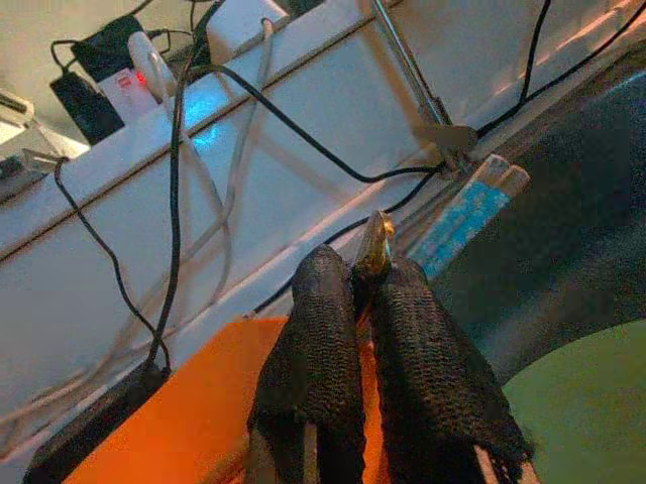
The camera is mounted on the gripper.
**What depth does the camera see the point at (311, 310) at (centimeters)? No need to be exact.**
It's 7 cm away.

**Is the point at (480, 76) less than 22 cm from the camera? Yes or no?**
No.

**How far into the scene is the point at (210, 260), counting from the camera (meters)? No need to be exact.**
Roughly 0.44 m.

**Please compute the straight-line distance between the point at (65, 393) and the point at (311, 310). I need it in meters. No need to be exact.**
Best guess: 0.45 m.

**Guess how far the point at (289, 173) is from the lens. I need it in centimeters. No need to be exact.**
It's 45 cm away.

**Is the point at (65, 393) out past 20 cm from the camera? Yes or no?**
Yes.

